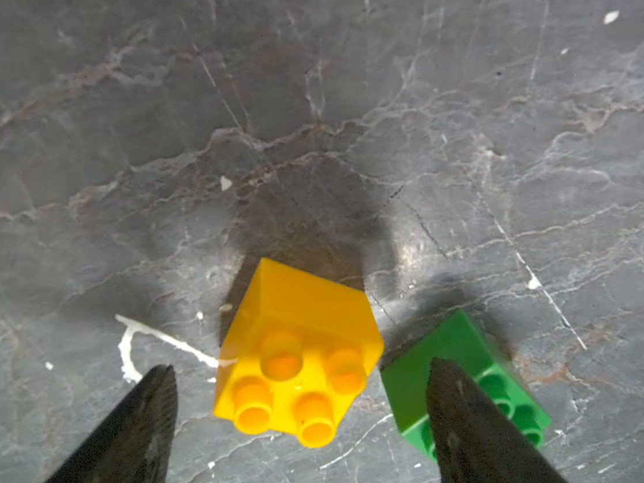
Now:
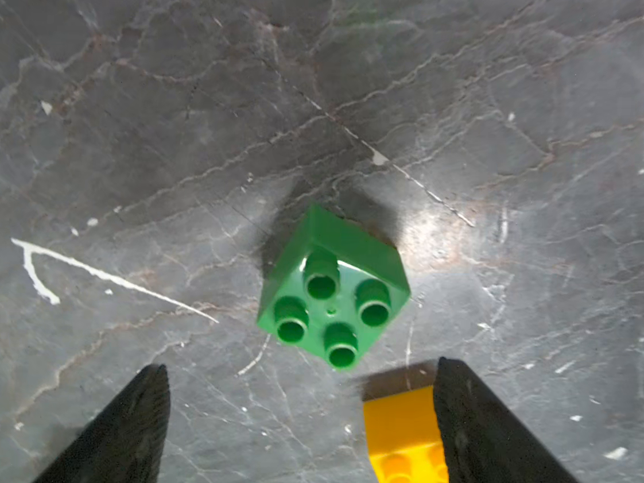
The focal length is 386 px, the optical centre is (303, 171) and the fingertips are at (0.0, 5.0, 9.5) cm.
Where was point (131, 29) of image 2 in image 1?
[356, 125]
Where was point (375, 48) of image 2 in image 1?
[570, 190]
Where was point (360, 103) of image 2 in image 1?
[539, 234]
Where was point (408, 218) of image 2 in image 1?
[537, 337]
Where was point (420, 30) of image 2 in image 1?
[611, 183]
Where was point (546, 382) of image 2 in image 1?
[588, 480]
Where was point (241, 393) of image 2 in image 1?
out of view
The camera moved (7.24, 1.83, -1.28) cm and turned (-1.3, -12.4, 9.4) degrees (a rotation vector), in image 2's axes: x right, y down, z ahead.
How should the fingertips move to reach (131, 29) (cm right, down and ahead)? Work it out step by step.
Match in image 1: (356, 125)
Lens distortion: small
With the camera's turn undone = (356, 125) rotated by (1.3, 12.4, -9.4) degrees = (435, 98)
Shift in x = 435 - 131 = 304 px
Pixels from centre = 435 - 303 = 132 px
Depth = (focal length × move right - pixels from centre × move ahead) / shift = (386 × 7.24 - 132 × (-1.28)) / 304 = (2794.64 - (-168.96)) / 304 = 2963.6 / 304 = 9.7 cm
Right of the camera ≈ -4.3 cm
Down from the camera ≈ -3.4 cm
From the fingertips = (right, down, depth) - fingertips = (-4.3, -3.4, 9.7) - (0.0, 5.0, 9.5) = (-4.3, -8.4, 0.2) cm
Would closing now pinch that exact spot? no
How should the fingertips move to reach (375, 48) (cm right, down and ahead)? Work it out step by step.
Match in image 1: (570, 190)
Lens distortion: small
With the camera's turn undone = (570, 190) rotated by (1.3, 12.4, -9.4) degrees = (716, 123)
Shift in x = 716 - 375 = 341 px
Pixels from centre = 716 - 303 = 413 px
Depth = (focal length × move right - pixels from centre × move ahead) / shift = (386 × 7.24 - 413 × (-1.28)) / 341 = (2794.64 - (-528.64)) / 341 = 3323.28 / 341 = 9.7 cm
Right of the camera ≈ 1.8 cm
Down from the camera ≈ -2.9 cm
From the fingertips = (right, down, depth) - fingertips = (1.8, -2.9, 9.7) - (0.0, 5.0, 9.5) = (1.8, -7.9, 0.2) cm
Would closing now pinch that exact spot? no
